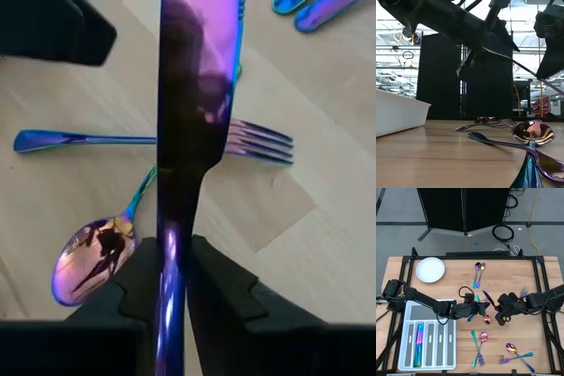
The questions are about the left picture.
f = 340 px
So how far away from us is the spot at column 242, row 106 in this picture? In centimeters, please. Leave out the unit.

24.0

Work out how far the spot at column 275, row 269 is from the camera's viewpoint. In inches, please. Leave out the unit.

8.1

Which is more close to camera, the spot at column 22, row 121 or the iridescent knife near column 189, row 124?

iridescent knife near column 189, row 124

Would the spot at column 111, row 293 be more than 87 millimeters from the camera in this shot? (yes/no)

No.

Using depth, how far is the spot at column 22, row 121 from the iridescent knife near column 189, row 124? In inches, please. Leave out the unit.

8.3

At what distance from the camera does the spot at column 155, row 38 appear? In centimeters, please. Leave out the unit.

26.4

